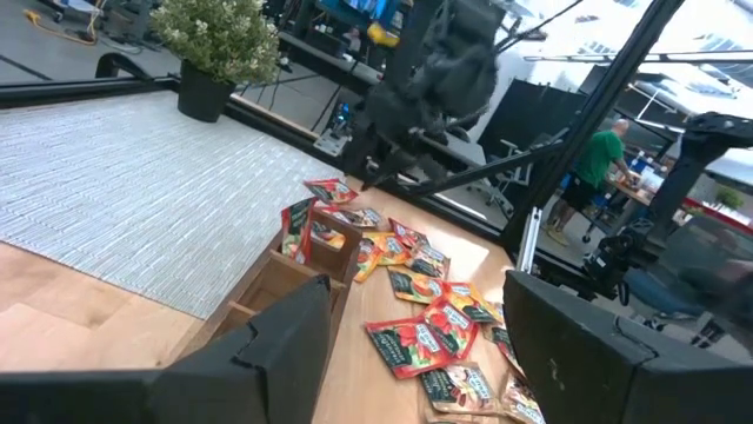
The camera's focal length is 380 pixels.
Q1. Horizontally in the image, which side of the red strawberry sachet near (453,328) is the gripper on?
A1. left

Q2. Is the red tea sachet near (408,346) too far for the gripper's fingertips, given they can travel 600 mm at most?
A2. no

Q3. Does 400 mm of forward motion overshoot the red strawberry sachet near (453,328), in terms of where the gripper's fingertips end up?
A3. yes

